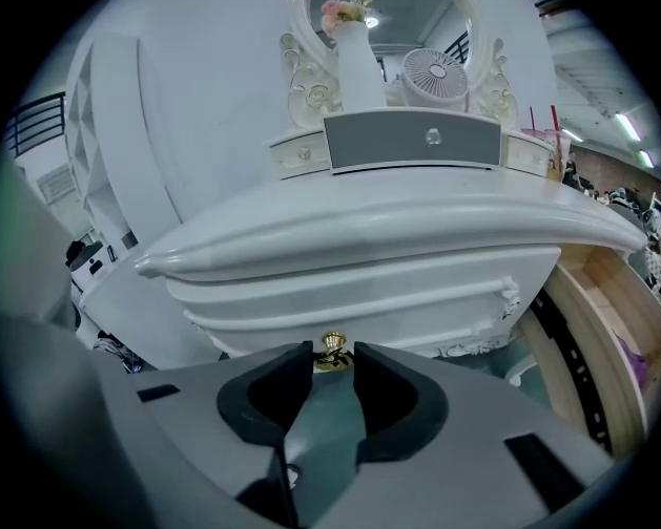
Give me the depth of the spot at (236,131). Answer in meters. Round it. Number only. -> 0.38
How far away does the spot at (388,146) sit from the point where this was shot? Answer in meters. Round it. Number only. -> 0.15
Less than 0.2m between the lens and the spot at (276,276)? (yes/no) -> yes
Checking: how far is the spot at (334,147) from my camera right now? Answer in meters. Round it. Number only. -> 0.16
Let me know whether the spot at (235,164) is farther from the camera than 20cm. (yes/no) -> yes
